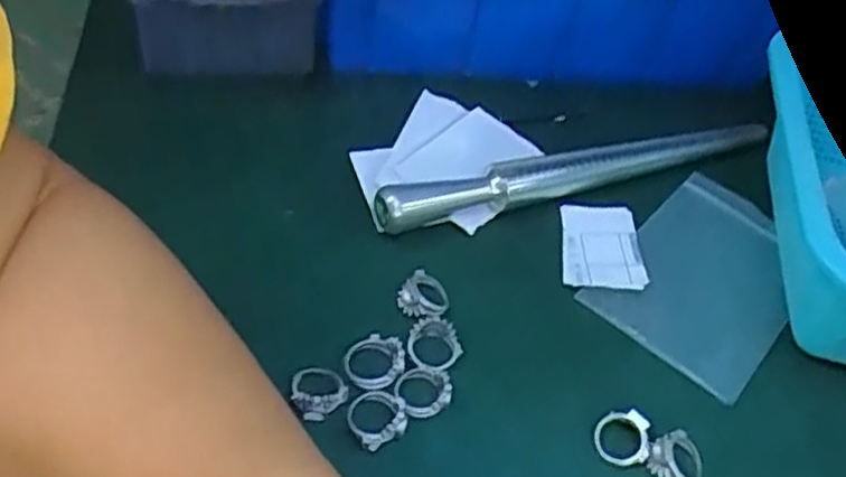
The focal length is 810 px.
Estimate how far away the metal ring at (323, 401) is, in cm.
31.3
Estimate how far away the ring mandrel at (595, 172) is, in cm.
40.9
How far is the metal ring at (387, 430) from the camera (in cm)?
30.8
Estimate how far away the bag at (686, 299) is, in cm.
39.6
